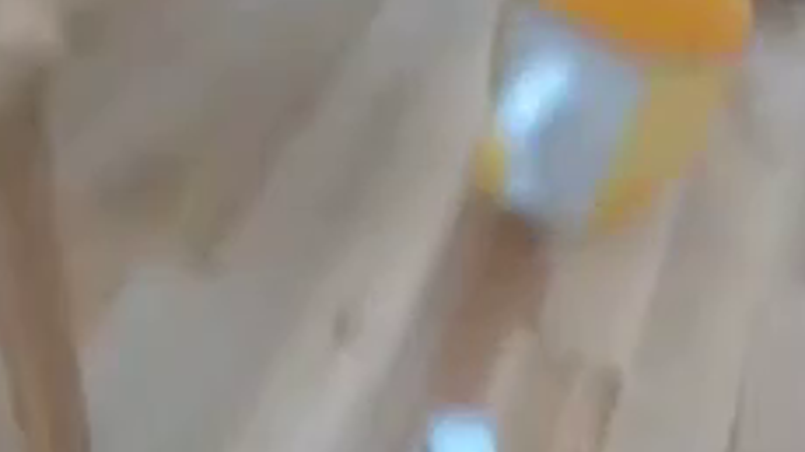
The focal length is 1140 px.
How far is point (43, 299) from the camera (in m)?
0.267
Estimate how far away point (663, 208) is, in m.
0.494
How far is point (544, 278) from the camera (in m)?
0.453
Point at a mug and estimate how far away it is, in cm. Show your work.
Location: (628, 15)
Opposite edges: (497, 35), (725, 88)
Span in the image = √((725 − 497)² + (88 − 35)²) = 234 px
Real span ≈ 8.2 cm
Depth = focal length × real span ÷ span in the image = 1140 × 8.2 ÷ 234 = 39.9 cm
